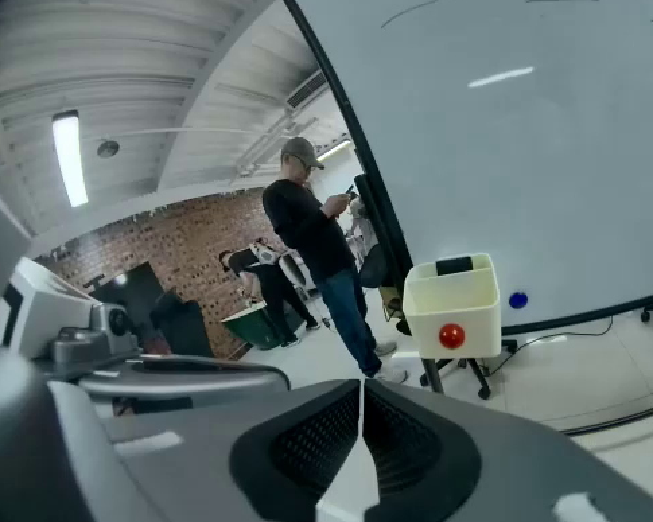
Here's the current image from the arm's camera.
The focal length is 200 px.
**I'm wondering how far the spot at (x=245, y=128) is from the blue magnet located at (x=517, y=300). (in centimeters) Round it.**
about 316 centimeters

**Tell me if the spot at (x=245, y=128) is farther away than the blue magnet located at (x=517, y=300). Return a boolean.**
true

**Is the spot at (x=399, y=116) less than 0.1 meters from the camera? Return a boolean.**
false

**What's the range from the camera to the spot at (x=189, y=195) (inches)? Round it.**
about 118 inches

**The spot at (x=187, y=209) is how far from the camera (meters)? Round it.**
about 2.99 meters

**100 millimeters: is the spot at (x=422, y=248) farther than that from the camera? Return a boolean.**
true

